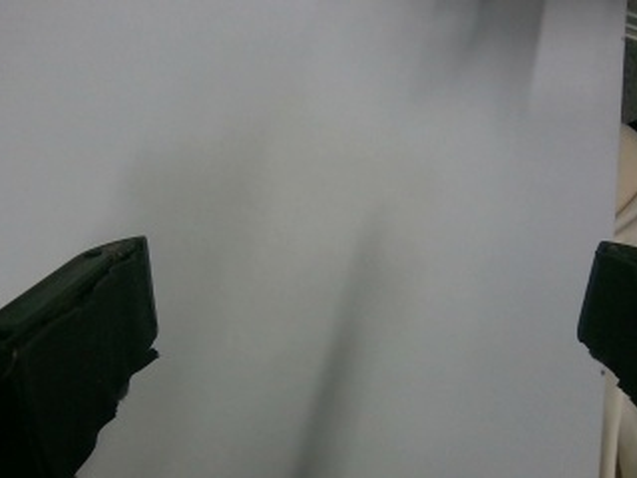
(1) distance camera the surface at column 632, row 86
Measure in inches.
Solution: I'd say 40.4 in.
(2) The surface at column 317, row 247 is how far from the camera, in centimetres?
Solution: The depth is 20.5 cm.
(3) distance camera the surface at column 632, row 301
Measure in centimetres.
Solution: 7.5 cm or so.
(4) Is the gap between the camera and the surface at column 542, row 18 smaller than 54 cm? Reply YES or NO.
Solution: YES.
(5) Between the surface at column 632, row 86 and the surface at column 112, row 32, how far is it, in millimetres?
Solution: About 1206 mm.
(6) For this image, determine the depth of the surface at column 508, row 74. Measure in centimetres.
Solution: It's about 24.6 cm away.
